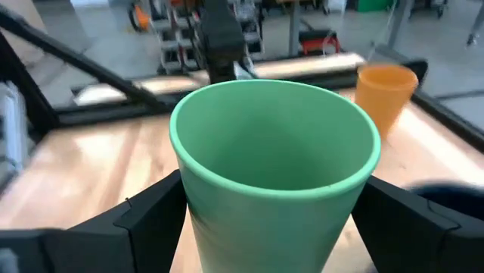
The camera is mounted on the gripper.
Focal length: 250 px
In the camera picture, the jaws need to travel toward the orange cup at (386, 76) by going up.
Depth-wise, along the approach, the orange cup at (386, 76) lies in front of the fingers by 11.6 in.
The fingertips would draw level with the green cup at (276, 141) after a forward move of 1.1 in.
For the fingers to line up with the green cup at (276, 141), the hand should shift 0.3 in right.
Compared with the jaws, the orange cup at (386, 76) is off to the right.
